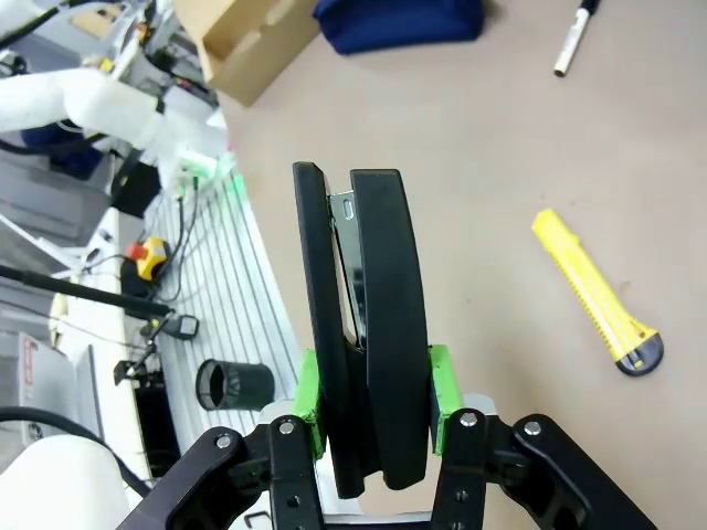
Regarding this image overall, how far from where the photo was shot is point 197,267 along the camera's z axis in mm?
836

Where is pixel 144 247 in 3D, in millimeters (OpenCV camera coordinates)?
(-513, -61, 892)

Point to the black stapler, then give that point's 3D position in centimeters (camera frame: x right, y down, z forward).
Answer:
(371, 288), at (0.6, 0.5, 12.9)

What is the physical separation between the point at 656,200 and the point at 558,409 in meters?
0.17

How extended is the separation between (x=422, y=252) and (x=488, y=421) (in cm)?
26.1

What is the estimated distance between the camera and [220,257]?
794 mm

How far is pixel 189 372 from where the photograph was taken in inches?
30.24

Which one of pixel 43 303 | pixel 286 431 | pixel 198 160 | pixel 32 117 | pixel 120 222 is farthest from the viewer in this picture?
pixel 43 303

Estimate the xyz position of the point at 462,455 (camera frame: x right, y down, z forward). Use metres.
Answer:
(0.027, 0.045, 0.090)

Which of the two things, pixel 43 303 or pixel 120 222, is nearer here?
pixel 120 222

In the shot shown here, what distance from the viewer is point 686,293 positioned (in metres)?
0.22

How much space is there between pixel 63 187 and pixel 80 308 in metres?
3.08

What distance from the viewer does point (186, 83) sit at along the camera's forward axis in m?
2.07

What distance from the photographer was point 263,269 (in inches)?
27.66

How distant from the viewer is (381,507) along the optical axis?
0.32 meters

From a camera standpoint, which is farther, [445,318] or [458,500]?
[445,318]

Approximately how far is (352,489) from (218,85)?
0.59 metres

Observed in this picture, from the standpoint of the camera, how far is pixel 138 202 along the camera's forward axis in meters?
2.18
